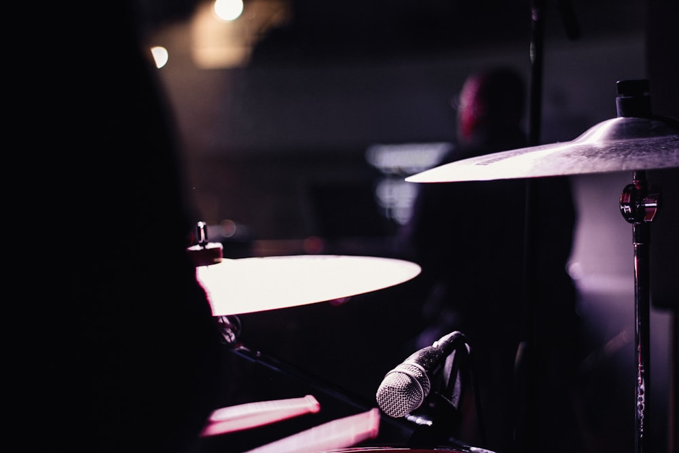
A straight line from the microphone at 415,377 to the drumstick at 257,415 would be 321 mm long.
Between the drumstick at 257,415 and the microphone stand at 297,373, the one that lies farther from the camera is the drumstick.
